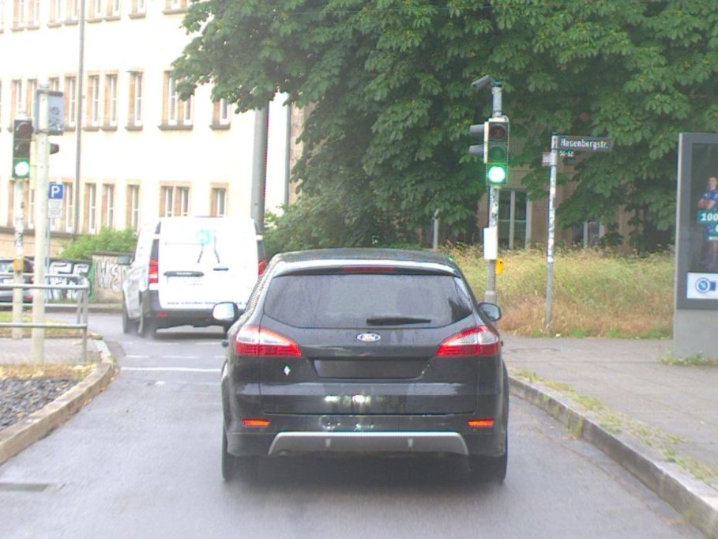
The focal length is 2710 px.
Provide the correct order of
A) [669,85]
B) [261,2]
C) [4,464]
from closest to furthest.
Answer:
[4,464]
[669,85]
[261,2]

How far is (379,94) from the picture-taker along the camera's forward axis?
2145 inches

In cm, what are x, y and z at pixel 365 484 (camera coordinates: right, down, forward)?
(4, 126, 1603)

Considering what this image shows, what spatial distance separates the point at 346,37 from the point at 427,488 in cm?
3893

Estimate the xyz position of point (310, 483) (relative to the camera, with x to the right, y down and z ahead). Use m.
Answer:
(-0.29, 1.26, 16.07)

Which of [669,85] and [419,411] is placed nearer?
[419,411]

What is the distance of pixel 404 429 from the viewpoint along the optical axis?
15.9 meters

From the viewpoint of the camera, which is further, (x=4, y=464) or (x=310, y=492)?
(x=4, y=464)

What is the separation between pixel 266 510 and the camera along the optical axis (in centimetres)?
1507

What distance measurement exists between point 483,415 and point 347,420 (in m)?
0.80

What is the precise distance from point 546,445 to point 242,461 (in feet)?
11.6

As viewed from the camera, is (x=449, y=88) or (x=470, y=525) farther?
(x=449, y=88)

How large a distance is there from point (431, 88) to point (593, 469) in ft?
113

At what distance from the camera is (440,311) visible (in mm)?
16026

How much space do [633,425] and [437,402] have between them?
3.73 m

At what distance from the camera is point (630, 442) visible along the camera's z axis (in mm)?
19077

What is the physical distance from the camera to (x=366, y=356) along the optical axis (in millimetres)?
15794

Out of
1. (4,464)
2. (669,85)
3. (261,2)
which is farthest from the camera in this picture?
(261,2)

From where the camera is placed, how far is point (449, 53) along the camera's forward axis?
2035 inches

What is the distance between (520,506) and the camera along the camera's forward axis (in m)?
15.5

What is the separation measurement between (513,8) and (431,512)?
35.0 meters

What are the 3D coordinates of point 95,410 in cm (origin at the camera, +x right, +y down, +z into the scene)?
(-217, 115, 2226)

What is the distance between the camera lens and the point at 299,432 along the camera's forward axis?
51.9ft
